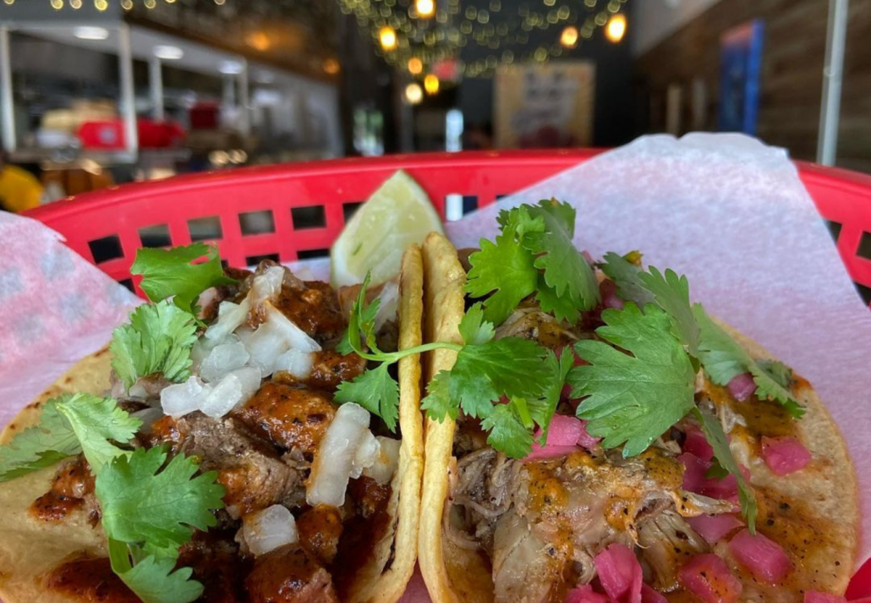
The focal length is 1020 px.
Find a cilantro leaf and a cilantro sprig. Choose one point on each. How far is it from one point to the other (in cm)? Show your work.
Cilantro leaf: pixel (632, 378), depth ≈ 19.4 cm
Cilantro sprig: pixel (534, 264), depth ≈ 20.8 cm
Difference across the image ≈ 2.8 cm
Depth difference = 20.8 - 19.4 = 1.4 cm
Distance = √(difference across the image² + depth difference²) = √(2.8² + 1.4²) = 3.1 cm
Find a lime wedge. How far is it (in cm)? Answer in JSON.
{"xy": [382, 232], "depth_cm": 27.5}
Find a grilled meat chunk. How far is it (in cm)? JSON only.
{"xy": [239, 464], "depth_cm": 19.9}
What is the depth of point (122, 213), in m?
0.27
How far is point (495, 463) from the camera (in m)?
0.20
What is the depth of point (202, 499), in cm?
18.8
